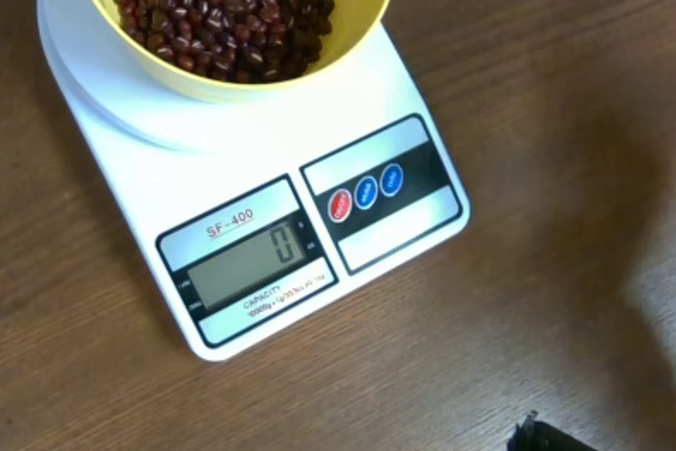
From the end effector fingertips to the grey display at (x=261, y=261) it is 15.9 cm.
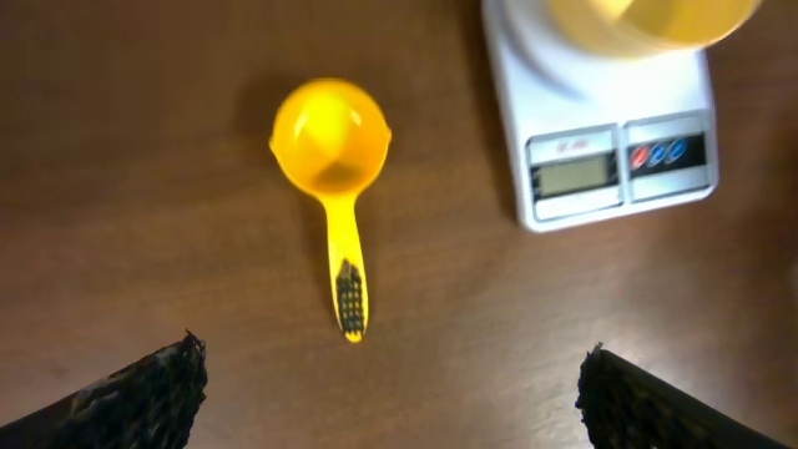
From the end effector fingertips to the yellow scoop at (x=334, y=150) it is 18.4 cm.
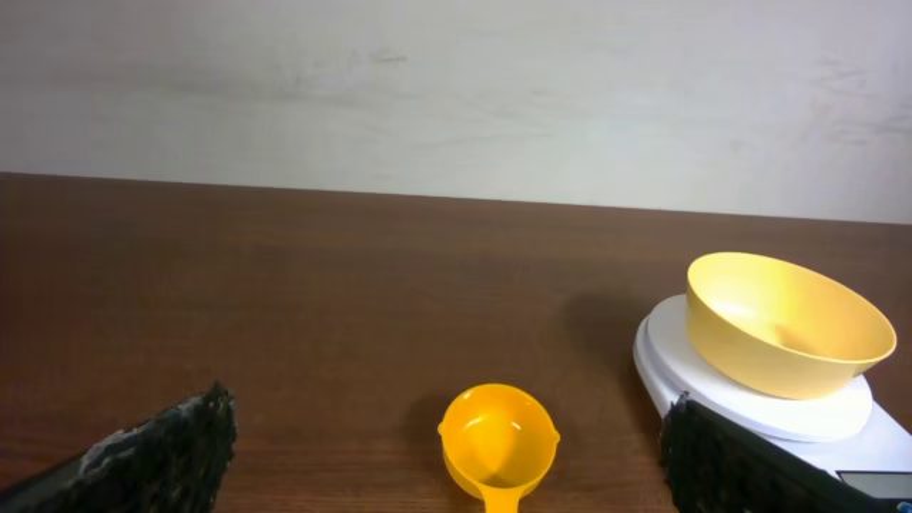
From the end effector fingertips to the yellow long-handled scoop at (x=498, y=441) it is 20.3 cm.
